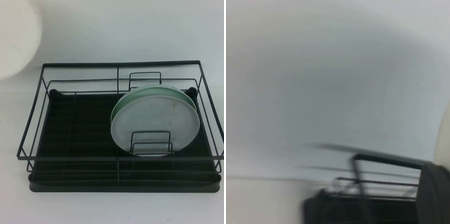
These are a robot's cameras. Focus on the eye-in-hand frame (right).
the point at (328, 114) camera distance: 12.4 inches
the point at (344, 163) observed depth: 16.6 inches
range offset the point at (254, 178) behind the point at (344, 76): 5.0 inches
